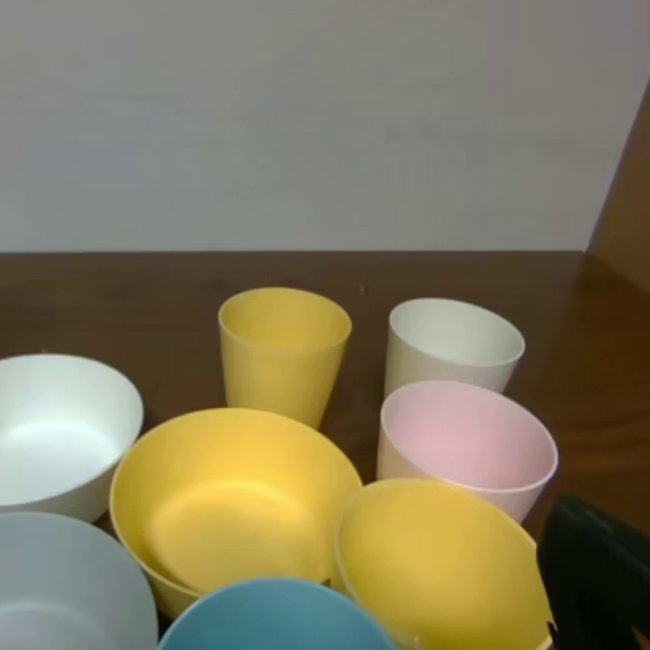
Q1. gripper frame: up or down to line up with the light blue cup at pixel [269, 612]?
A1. down

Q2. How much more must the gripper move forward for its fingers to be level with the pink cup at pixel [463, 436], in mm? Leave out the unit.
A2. 184

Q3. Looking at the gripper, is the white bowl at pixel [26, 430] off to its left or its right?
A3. left

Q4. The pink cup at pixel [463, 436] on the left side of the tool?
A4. no

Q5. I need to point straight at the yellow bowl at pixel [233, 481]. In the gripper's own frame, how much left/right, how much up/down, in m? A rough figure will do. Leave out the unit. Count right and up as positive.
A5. (-0.01, -0.15)

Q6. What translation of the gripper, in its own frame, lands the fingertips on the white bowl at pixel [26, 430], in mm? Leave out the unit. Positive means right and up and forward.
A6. (-138, -136, 224)

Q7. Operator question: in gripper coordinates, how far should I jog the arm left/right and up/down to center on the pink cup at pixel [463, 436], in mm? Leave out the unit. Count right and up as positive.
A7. (110, -110)

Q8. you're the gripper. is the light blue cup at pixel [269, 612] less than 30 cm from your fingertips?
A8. yes

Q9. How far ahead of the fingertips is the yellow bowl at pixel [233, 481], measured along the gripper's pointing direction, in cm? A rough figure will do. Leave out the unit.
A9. 19

